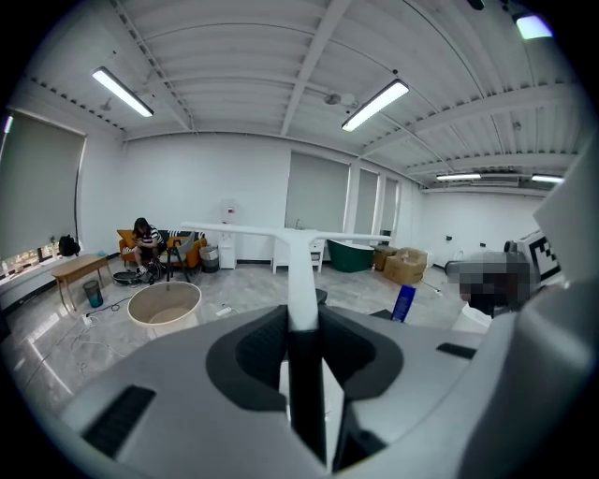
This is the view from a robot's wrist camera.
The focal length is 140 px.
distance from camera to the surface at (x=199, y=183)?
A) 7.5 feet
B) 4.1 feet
A
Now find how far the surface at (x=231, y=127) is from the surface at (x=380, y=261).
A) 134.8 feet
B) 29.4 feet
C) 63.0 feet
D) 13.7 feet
D
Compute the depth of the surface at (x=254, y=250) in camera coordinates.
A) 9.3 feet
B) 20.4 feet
A
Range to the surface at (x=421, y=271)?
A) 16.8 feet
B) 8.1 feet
B
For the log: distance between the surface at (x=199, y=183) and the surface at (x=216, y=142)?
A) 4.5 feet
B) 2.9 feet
B
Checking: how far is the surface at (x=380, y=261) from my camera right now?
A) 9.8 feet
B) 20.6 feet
A
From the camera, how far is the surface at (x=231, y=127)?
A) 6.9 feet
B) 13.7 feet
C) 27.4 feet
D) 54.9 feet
A
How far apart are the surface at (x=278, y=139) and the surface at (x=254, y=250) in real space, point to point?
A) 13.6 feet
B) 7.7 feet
B
